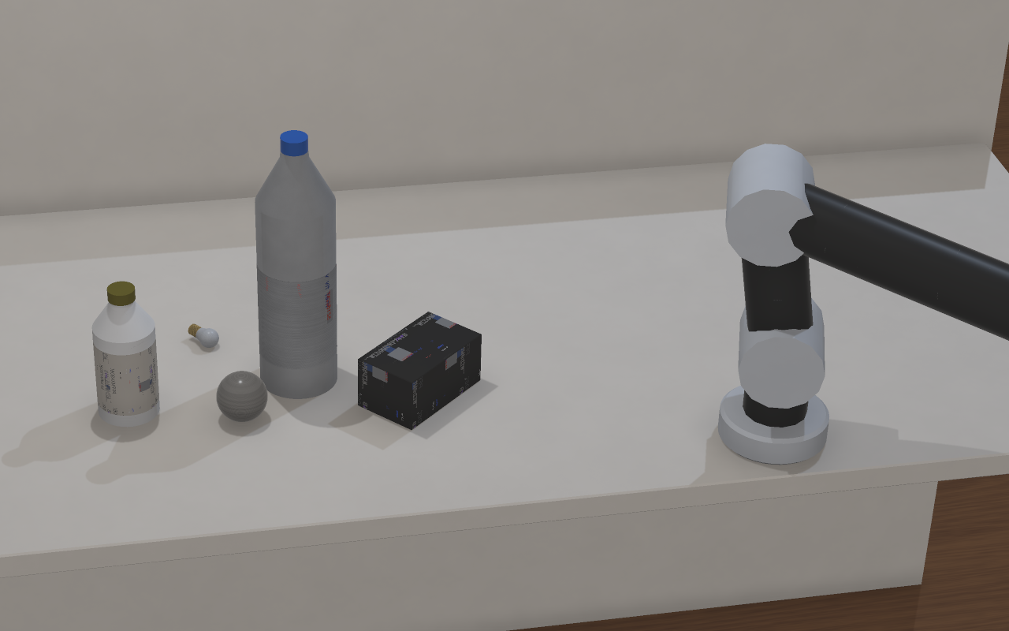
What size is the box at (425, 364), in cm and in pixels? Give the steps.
True size: about 15.1 cm
Opposite edges: (365, 409), (472, 330)
Size in pixels = sqrt((472 - 365)^2 + (409 - 330)^2) = 133 px
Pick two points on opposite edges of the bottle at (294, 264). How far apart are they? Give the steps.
True size: about 8.6 cm
Opposite edges: (257, 265), (336, 264)
Size in pixels = sqrt((336 - 257)^2 + (265 - 264)^2) = 79 px
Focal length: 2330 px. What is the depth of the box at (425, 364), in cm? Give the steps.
Distance from the camera = focal length * true size / size in pixels = 2330 * 15.1 / 133 = 264.5 cm
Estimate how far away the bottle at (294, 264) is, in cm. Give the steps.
Distance from the camera = focal length * true size / size in pixels = 2330 * 8.6 / 79 = 253.6 cm
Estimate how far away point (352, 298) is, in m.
2.812
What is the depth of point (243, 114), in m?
2.946
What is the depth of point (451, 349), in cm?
260.7
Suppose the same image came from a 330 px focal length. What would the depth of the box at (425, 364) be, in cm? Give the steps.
Distance from the camera = focal length * true size / size in pixels = 330 * 15.1 / 133 = 37.5 cm
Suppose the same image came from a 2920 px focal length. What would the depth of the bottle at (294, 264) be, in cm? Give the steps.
Distance from the camera = focal length * true size / size in pixels = 2920 * 8.6 / 79 = 317.9 cm
